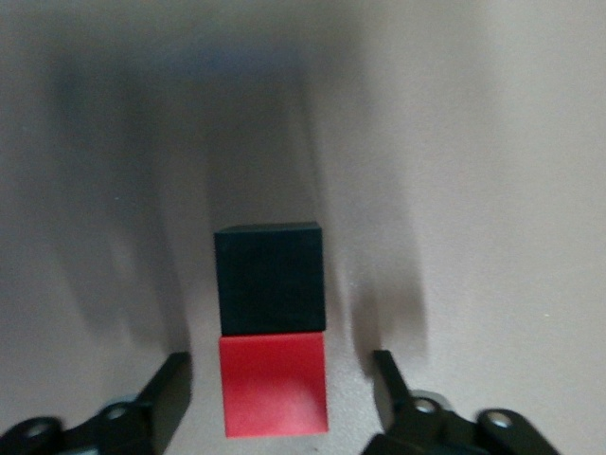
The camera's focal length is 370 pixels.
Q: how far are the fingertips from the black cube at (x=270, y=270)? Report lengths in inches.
2.7 in.
